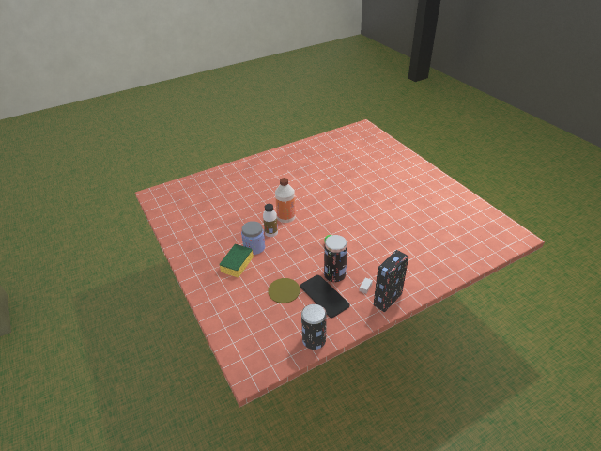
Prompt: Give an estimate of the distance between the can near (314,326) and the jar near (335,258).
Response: 0.25 meters.

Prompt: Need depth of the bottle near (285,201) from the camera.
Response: 1.59 meters.

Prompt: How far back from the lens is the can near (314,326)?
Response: 1.18 meters.

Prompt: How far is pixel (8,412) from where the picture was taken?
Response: 1.79 meters.

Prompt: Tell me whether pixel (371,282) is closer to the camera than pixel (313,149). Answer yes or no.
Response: Yes.

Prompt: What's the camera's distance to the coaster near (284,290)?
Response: 1.41 meters.

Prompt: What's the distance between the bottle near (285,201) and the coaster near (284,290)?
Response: 0.34 meters.

